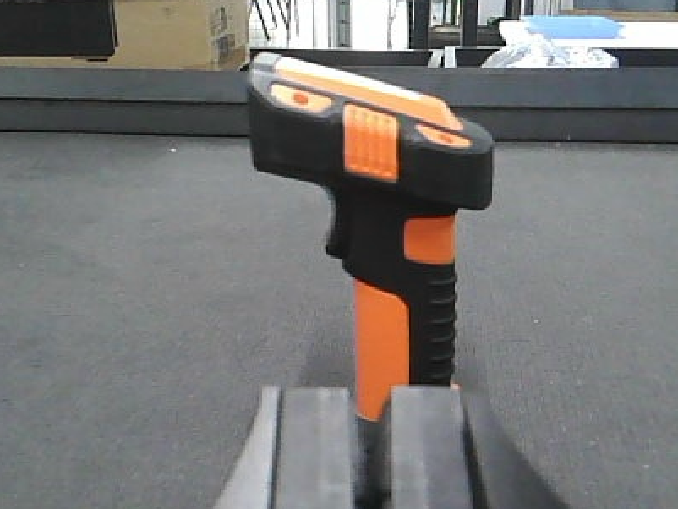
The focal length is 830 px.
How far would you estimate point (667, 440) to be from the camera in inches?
16.00

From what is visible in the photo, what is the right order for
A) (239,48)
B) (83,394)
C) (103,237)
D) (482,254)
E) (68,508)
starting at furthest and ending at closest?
(239,48) > (103,237) > (482,254) > (83,394) > (68,508)

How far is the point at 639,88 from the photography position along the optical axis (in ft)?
3.019

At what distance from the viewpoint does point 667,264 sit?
610 mm

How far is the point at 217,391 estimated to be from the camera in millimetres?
462

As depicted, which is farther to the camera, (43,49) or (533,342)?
(43,49)

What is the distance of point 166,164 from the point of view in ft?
2.929

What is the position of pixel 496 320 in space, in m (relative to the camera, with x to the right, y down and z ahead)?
(0.101, 0.042, 0.532)

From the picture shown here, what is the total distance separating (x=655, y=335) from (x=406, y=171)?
0.268m

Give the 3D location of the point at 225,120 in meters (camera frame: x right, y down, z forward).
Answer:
(-0.135, -0.160, 0.999)

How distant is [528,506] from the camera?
92 millimetres

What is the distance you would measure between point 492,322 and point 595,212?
0.244 meters

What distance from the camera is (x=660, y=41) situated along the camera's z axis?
2.166 m

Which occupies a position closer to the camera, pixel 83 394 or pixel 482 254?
pixel 83 394

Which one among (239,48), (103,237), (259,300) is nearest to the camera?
(259,300)

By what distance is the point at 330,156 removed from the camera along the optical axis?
0.312 metres

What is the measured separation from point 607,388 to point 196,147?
617mm

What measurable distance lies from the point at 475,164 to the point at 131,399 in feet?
0.802

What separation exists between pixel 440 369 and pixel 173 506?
5.16 inches

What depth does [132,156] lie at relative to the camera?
0.924 m

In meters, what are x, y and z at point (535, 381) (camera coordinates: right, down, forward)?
(0.108, 0.070, 0.461)

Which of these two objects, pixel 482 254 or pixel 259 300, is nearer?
pixel 259 300

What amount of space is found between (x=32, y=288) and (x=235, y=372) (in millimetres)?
200
